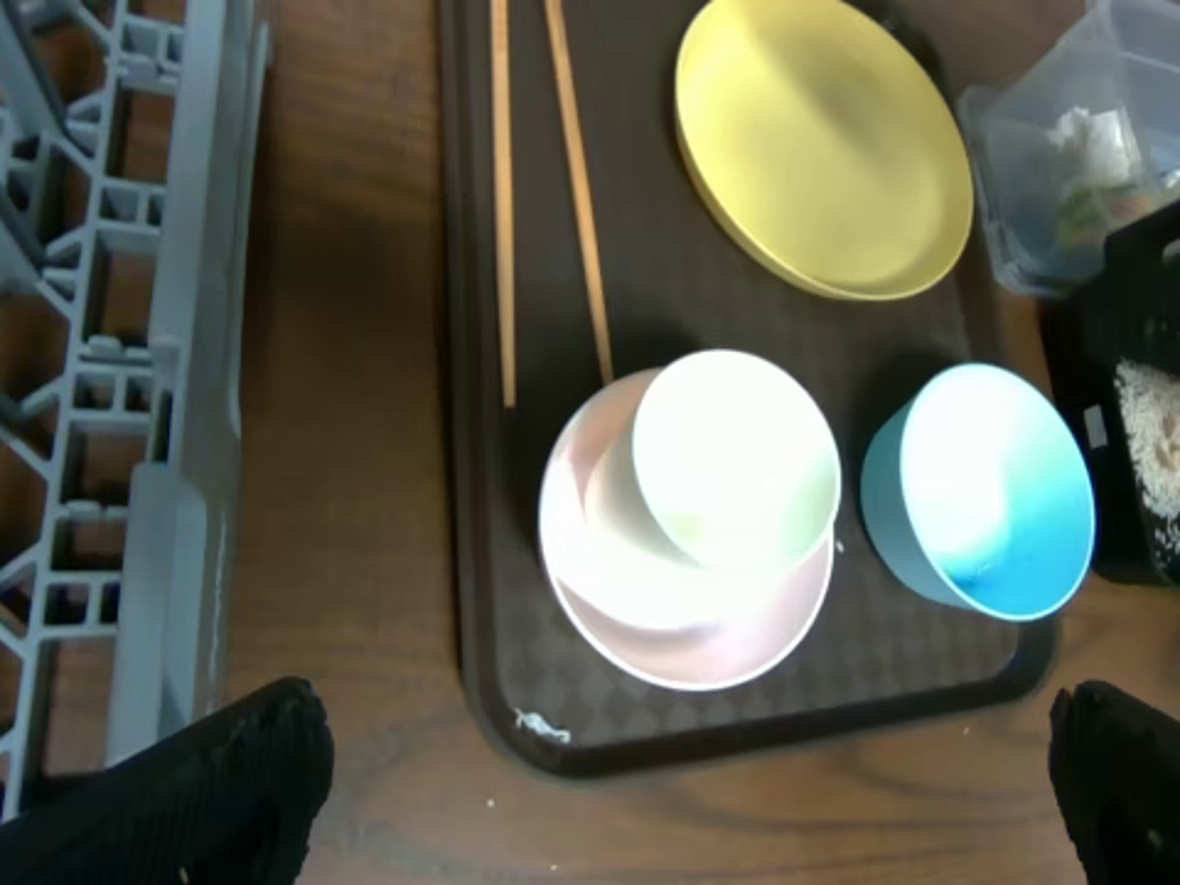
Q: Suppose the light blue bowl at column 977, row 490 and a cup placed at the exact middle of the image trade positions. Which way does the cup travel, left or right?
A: Right.
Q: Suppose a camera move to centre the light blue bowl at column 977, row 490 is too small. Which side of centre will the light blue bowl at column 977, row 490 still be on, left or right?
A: Right.
